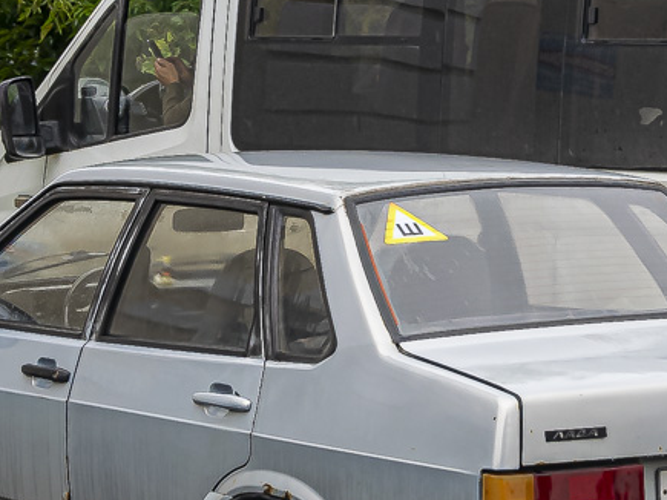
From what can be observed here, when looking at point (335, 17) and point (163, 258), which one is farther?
point (335, 17)

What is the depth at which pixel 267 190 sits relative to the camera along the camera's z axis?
5.93 m

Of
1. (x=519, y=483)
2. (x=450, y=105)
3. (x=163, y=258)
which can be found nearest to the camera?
(x=519, y=483)

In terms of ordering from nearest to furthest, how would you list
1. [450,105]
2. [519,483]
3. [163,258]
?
[519,483] < [163,258] < [450,105]

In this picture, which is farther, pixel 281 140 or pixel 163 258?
pixel 281 140

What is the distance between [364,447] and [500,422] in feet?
1.52

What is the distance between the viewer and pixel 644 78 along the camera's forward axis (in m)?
7.92

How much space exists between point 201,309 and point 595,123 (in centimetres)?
261

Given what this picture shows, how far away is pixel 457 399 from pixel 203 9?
521cm

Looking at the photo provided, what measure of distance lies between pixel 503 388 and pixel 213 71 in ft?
16.8

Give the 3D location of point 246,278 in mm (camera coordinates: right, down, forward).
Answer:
(-236, 77, 5816)

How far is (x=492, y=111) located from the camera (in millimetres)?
8474

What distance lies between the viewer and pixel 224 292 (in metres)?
5.87

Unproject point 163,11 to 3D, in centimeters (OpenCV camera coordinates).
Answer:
(-81, -113, 1017)

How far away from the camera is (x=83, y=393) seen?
6140 millimetres

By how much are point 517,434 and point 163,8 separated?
5.65 meters

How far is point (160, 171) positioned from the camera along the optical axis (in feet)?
21.0

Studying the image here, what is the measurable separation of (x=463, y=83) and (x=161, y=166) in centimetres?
241

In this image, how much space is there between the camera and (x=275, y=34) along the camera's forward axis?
9.56 m

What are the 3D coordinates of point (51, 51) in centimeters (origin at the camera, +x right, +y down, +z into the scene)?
(-199, -140, 1522)

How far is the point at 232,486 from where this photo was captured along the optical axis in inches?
220

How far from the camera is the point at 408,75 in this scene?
29.2 feet
